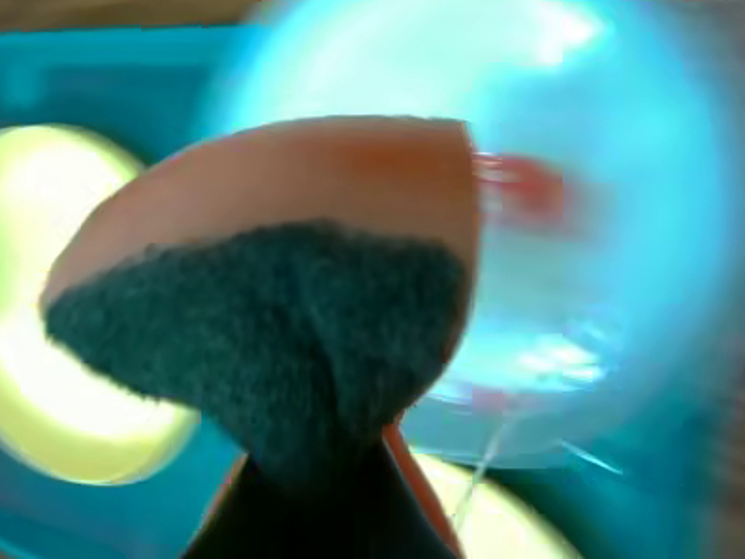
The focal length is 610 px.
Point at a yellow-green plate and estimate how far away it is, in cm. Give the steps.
Position in the image: (31, 175)
Opposite edges: (9, 128), (89, 483)
Span in pixels = sqrt((89 - 9)**2 + (483 - 128)**2) = 364 px
Physical span ~ 19.6 cm
Distance = focal length * physical span / span in pixels = 610 * 19.6 / 364 = 32.8 cm
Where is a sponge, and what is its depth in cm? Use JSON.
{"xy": [281, 324], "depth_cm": 6.9}
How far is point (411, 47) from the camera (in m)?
0.22
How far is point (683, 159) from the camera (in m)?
0.20
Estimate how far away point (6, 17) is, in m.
0.33
